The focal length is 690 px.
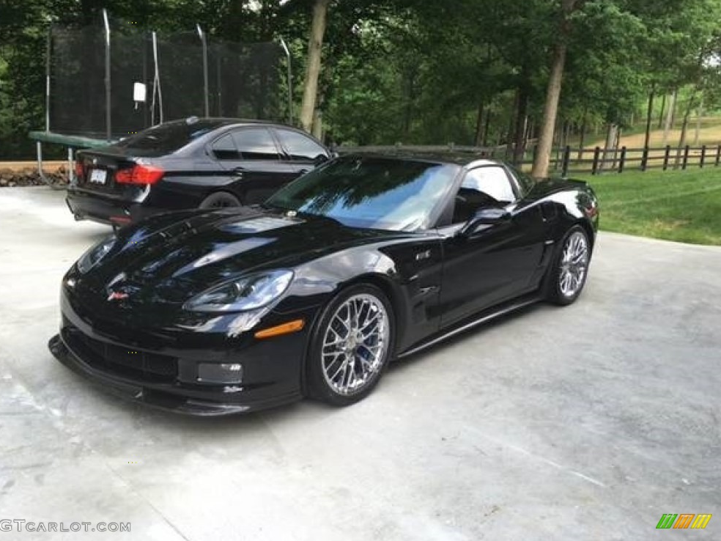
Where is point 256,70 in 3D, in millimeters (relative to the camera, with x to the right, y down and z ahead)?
(-1839, -3530, 12105)

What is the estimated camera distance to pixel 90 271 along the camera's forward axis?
3834 mm

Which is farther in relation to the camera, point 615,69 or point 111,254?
point 615,69

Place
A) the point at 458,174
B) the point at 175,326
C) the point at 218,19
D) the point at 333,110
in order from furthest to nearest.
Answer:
the point at 333,110
the point at 218,19
the point at 458,174
the point at 175,326

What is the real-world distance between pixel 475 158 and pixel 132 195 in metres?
3.43

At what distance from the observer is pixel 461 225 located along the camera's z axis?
456 centimetres

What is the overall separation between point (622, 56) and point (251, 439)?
15.8m

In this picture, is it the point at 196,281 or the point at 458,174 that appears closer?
the point at 196,281

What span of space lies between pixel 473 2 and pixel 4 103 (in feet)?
41.0

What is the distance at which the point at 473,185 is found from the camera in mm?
4864

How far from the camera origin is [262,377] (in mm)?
3303

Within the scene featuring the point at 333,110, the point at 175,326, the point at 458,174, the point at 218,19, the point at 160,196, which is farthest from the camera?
the point at 333,110

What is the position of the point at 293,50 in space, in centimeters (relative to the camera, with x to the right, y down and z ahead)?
(-192, -630, 1966)

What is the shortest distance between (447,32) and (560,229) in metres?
16.1

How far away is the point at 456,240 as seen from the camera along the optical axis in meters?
4.45

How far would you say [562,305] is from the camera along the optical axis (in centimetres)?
593

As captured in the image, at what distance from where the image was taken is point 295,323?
337 cm

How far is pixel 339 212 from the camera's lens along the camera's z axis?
14.9 feet

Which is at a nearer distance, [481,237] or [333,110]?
[481,237]

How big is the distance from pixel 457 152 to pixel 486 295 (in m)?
1.22

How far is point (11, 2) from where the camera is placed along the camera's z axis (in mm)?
16811

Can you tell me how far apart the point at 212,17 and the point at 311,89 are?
17.1 ft

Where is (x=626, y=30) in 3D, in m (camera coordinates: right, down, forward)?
(5.36, -4.85, 13.92)
